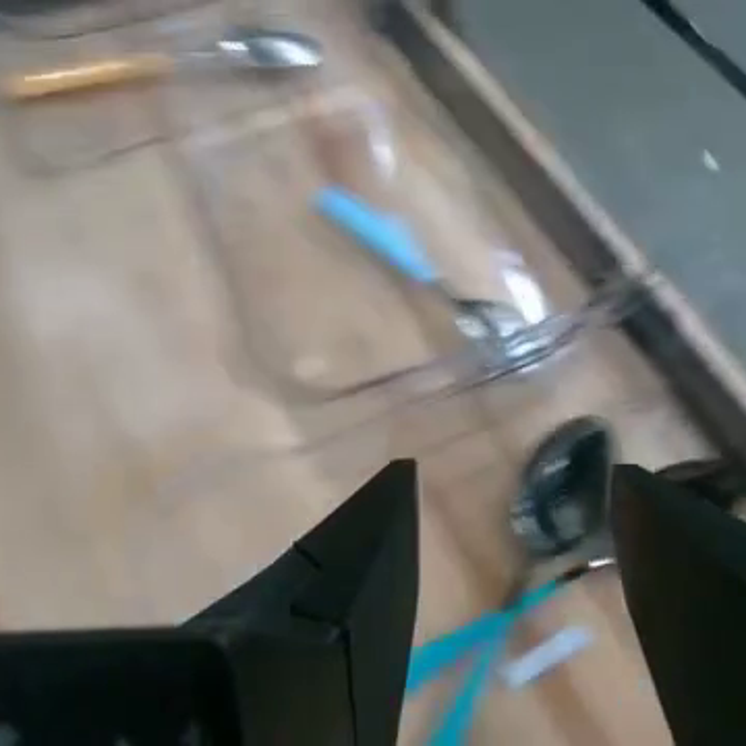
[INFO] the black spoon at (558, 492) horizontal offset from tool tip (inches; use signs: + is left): -1.2
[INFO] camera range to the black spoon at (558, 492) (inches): 12.4
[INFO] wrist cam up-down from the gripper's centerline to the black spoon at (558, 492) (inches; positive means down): 4.2
